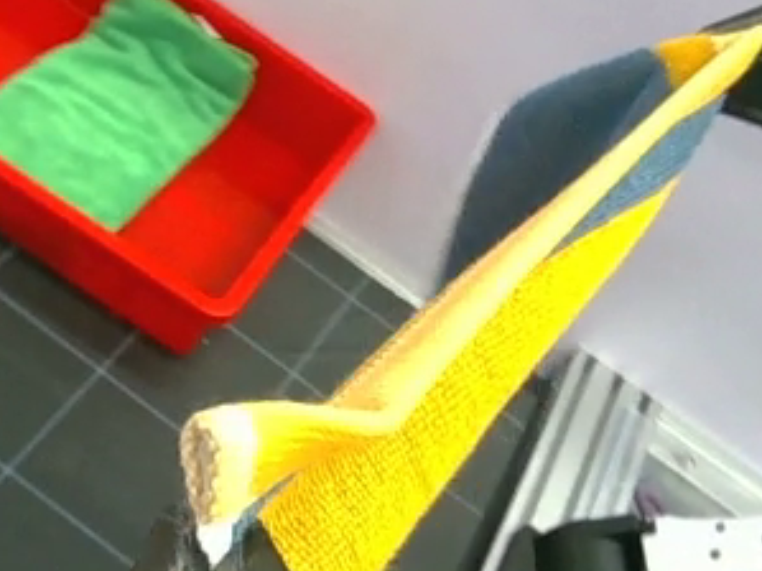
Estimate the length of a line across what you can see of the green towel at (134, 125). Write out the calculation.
Actual size ~ 14.6 cm
Edge pixels: (59, 47), (177, 170)
Apparent size = sqrt((177 - 59)**2 + (170 - 47)**2) = 170 px
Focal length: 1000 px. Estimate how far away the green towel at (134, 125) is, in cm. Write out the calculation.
Distance = focal length * actual size / apparent size = 1000 * 14.6 / 170 = 85.9 cm
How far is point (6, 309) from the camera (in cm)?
69.8
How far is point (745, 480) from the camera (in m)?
0.877
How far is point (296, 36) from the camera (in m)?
0.834
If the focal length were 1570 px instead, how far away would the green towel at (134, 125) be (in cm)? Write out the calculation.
Distance = focal length * actual size / apparent size = 1570 * 14.6 / 170 = 134.8 cm
